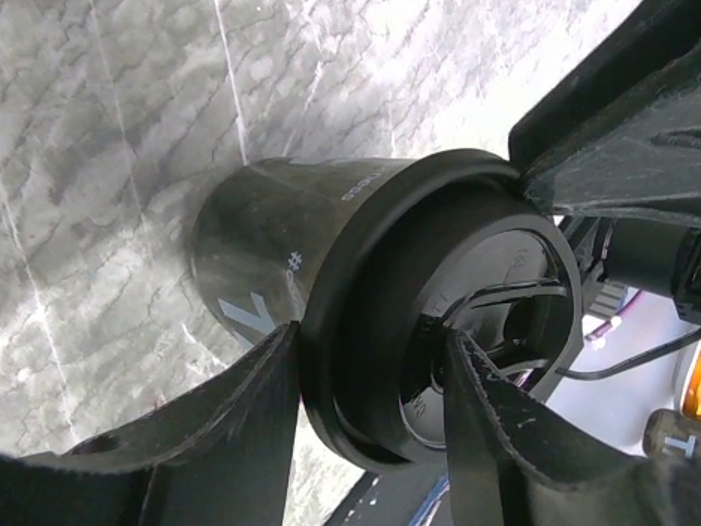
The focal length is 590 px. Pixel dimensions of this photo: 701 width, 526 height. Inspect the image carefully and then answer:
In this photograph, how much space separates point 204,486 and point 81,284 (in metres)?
0.131

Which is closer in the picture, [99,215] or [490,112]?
[99,215]

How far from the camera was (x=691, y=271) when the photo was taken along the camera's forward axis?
36.8 centimetres

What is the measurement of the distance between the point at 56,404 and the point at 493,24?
0.830 feet

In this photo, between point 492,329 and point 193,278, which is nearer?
point 492,329

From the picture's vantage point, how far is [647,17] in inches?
5.38

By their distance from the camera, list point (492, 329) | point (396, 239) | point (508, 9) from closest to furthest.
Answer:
point (396, 239) < point (492, 329) < point (508, 9)

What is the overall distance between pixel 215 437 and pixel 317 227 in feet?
0.253

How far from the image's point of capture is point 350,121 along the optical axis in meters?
0.242

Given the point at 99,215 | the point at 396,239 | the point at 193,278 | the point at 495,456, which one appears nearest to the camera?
the point at 495,456

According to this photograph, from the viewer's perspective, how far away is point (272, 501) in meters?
0.112

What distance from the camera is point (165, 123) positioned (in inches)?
7.48

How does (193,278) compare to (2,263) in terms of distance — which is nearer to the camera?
(2,263)

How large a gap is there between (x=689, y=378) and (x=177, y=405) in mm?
766

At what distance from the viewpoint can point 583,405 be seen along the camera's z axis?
1.699 feet

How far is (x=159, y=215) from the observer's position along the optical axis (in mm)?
197

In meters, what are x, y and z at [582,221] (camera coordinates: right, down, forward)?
(0.167, -0.030, 0.410)

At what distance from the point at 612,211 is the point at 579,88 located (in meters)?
0.034

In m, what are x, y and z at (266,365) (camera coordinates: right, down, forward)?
(-0.016, 0.020, 0.114)

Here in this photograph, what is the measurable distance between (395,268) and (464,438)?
0.046 metres

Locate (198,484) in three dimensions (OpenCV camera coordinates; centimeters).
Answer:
(-1.8, 2.7, 7.1)

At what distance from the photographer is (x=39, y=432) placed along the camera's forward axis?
0.188 m

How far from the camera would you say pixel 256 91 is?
209 mm
